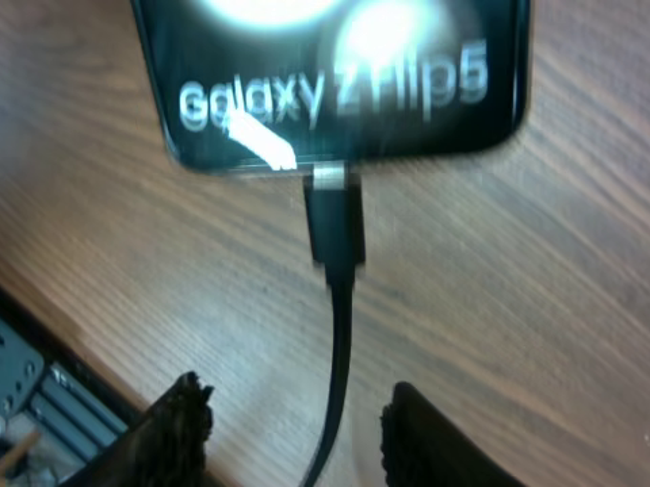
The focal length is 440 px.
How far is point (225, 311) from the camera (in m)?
0.314
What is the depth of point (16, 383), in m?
0.340
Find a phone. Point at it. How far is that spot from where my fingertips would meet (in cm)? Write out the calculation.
Where the fingertips would meet: at (303, 402), depth ~ 9.5 cm
Phone: at (301, 83), depth ~ 7.7 cm
Ahead = object depth - fingertip depth = 7.7 - 9.5 = -1.8 cm
Right of the fingertips ~ 0.0 cm
Down from the fingertips ~ -6.3 cm
Distance = sqrt(ahead**2 + right**2 + down**2) = sqrt((-1.8)**2 + 0.0**2 + (-6.3)**2) = 6.6 cm
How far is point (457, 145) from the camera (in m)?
0.074
